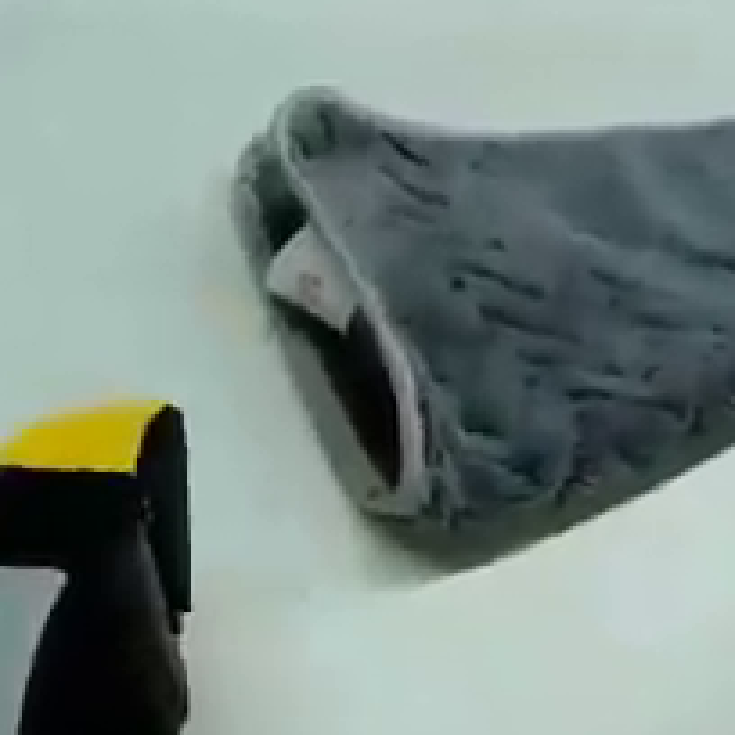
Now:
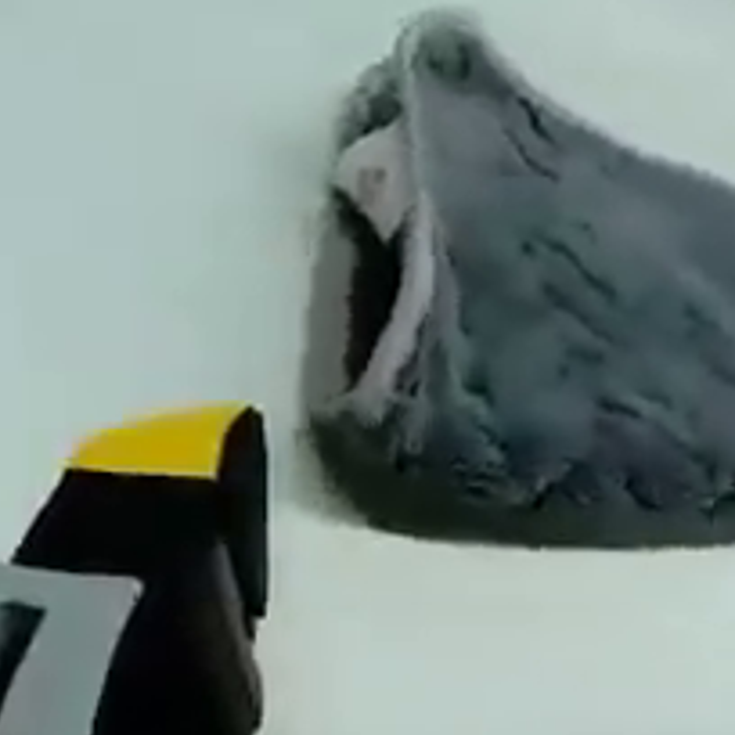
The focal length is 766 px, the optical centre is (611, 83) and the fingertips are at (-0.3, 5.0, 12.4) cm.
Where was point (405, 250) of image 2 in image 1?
[378, 349]
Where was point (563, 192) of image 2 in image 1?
[458, 211]
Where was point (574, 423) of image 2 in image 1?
[564, 424]
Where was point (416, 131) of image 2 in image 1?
[326, 226]
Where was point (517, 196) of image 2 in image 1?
[422, 235]
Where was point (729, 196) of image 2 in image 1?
[597, 146]
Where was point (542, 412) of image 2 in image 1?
[540, 428]
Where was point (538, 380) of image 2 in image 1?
[520, 400]
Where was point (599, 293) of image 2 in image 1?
[527, 296]
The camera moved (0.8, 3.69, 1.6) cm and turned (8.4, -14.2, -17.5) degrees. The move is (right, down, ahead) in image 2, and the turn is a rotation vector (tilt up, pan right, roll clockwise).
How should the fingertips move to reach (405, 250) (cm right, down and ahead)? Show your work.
Match in image 1: (378, 349)
Lens distortion: large, but it has little effect on this depth
With the camera's turn undone = (378, 349) rotated by (-8.4, 14.2, 17.5) degrees = (480, 406)
Parallax in y = 406 - 250 = 156 px
Pixels from centre = 406 - 83 = 323 px
Depth = (focal length · move down - pixels from centre · move ahead) / parallax = (766 · 3.69 - 323 · 1.6) / 156 = (2826.54 - 516.8) / 156 = 2309.74 / 156 = 14.8 cm
Right of the camera ≈ -4.1 cm
Down from the camera ≈ 3.4 cm
Offset = (right, down, depth) - fingertips = (-4.1, 3.4, 14.8) - (-0.3, 5.0, 12.4) = (-3.8, -1.6, 2.4) cm
Is that point where the fingertips would close? no
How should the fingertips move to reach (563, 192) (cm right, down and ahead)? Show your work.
Match in image 1: (458, 211)
Lens distortion: small
With the camera's turn undone = (458, 211) rotated by (-8.4, 14.2, 17.5) degrees = (597, 300)
Parallax in y = 300 - 192 = 108 px
Pixels from centre = 300 - 83 = 217 px
Depth = (focal length · move down - pixels from centre · move ahead) / parallax = (766 · 3.69 - 217 · 1.6) / 108 = (2826.54 - 347.2) / 108 = 2479.34 / 108 = 23.0 cm
Right of the camera = (x - centre x) · depth / focal length = (563 - 611) · 23.0 / 766 = -1.4 cm
Down from the camera = (y - centre y) · depth / focal length = (192 - 83) · 23.0 / 766 = 3.3 cm
Offset = (right, down, depth) - fingertips = (-1.4, 3.3, 23.0) - (-0.3, 5.0, 12.4) = (-1.1, -1.7, 10.6) cm
Is that point where the fingertips would close? no
